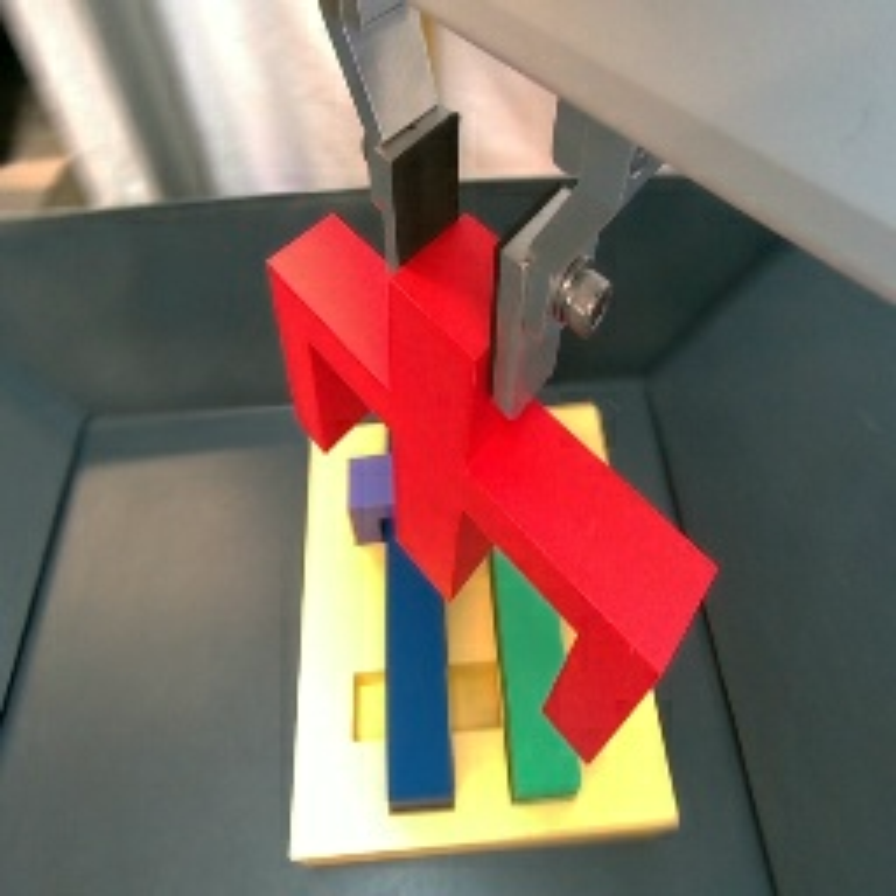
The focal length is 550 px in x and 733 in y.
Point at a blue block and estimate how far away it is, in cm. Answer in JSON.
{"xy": [418, 726], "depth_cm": 31.9}
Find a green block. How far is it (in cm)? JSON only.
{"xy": [544, 764], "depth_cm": 30.9}
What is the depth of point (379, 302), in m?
0.183
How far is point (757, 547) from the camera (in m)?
0.402
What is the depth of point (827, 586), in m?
0.361
